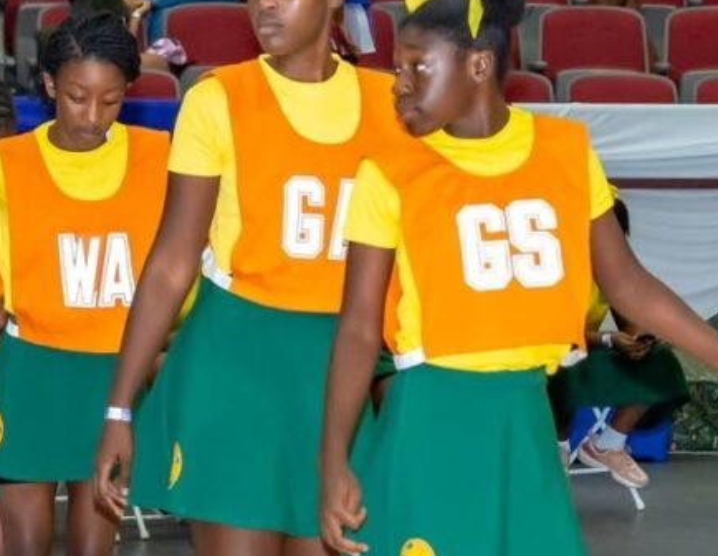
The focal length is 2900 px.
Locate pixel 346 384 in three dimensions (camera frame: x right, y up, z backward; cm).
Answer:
(-2, -17, -466)

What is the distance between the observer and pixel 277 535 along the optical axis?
5133 millimetres

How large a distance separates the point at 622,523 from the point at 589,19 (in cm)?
419

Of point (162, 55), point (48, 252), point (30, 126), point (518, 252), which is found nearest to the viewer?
point (518, 252)

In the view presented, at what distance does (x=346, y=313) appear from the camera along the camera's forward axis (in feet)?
15.3

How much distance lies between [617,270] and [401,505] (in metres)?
0.54

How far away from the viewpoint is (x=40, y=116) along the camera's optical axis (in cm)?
1112

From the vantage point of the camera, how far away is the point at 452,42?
468cm

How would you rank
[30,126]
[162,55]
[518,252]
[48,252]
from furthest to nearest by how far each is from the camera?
[162,55] → [30,126] → [48,252] → [518,252]

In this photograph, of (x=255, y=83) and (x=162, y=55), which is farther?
(x=162, y=55)

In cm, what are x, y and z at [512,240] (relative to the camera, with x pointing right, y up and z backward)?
(24, 6, -464)

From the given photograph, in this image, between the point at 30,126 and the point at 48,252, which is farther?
the point at 30,126

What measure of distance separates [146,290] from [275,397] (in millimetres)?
297

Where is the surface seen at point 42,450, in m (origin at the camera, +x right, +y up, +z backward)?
(-0.64, -0.35, -5.81)

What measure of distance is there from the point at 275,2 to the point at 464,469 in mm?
957

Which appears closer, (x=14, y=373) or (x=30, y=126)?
(x=14, y=373)

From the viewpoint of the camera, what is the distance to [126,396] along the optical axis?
16.7 feet

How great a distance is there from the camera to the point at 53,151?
19.0 ft

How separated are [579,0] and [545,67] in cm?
124

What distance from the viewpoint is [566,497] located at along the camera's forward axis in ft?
15.6

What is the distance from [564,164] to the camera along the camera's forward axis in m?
4.74

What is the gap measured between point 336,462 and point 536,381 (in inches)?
14.0

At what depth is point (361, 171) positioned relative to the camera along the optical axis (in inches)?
184
